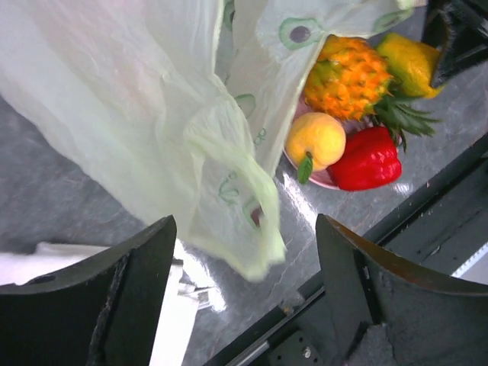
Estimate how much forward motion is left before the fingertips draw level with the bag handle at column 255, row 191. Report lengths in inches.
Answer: About 1.2 in, forward only.
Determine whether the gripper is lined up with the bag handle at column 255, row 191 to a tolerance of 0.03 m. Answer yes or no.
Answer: Yes
